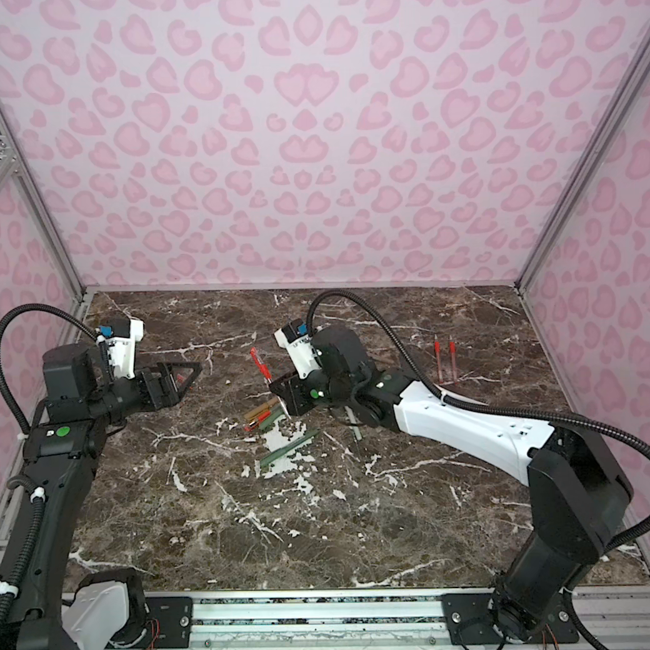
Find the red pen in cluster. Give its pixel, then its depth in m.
(252, 425), 0.972 m
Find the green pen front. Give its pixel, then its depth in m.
(312, 434), 0.960 m
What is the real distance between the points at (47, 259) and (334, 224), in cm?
70.5
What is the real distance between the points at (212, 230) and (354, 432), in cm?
57.8
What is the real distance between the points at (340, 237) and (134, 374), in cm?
66.3
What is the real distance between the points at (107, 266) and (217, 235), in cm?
31.1
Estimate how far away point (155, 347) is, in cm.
111.1
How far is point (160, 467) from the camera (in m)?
0.924
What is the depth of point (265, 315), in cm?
117.2
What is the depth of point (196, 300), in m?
1.212
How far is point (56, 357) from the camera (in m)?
0.602
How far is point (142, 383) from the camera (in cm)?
67.8
